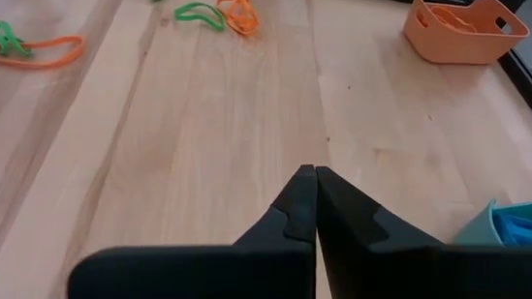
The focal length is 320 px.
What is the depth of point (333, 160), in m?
0.298
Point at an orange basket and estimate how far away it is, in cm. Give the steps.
Position in the image: (454, 34)
Endpoints: (405, 23), (526, 36)
Size in the image = √((526 - 405)² + (36 - 23)²) = 122 px
True size ≈ 15.8 cm
Distance = focal length · true size / size in the image = 320 · 15.8 / 122 = 41.4 cm
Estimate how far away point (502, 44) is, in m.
0.419
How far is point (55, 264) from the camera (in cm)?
19.9
